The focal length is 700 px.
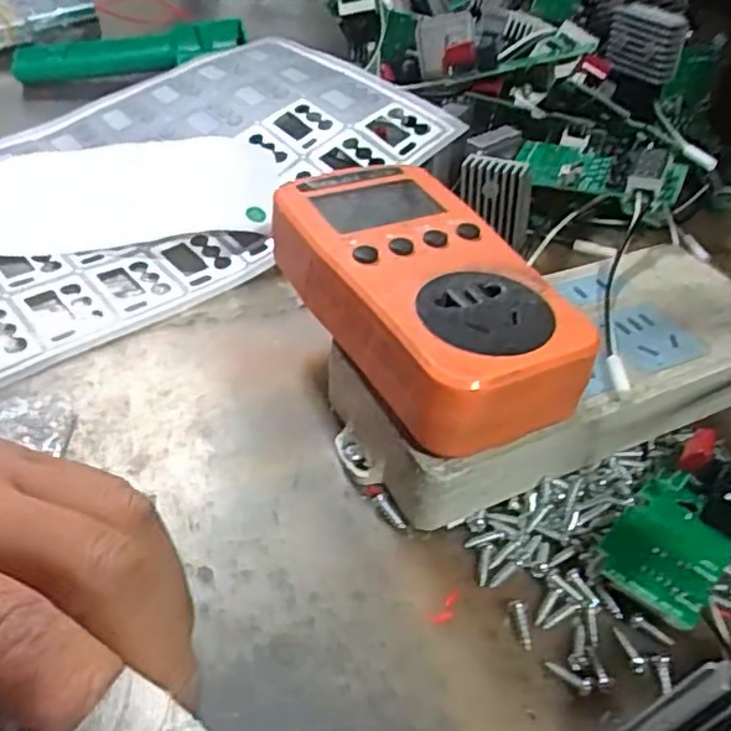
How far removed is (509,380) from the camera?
19.2 cm

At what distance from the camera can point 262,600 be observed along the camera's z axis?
0.212 meters

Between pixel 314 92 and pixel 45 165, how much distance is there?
14.7 centimetres

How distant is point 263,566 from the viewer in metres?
0.219

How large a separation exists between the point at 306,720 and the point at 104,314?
186 mm

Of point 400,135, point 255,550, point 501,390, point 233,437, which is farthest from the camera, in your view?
point 400,135

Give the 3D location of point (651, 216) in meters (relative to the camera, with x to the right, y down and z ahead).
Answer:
(0.160, -0.084, 0.392)

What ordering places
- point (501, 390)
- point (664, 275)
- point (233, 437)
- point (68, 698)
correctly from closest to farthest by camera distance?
point (68, 698), point (501, 390), point (233, 437), point (664, 275)

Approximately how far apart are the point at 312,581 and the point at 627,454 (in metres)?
0.129

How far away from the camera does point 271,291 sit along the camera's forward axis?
1.047ft

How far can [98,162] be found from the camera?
35.3 cm

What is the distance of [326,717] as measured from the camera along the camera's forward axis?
0.620ft

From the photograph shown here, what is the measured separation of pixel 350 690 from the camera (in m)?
0.195

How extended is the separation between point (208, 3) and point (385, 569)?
0.561 metres

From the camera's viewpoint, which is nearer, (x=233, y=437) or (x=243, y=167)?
(x=233, y=437)

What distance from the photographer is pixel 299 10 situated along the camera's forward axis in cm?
61.2

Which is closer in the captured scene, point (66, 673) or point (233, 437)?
point (66, 673)

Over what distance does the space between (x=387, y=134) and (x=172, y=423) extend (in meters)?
0.195

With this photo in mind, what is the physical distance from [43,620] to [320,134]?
0.294 metres

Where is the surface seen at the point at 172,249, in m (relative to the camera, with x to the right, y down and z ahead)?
(-0.090, -0.054, 0.329)

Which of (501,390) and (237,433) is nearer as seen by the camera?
(501,390)

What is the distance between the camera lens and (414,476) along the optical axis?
0.218m

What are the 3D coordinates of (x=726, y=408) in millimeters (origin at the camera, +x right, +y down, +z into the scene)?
(145, 17, 282)
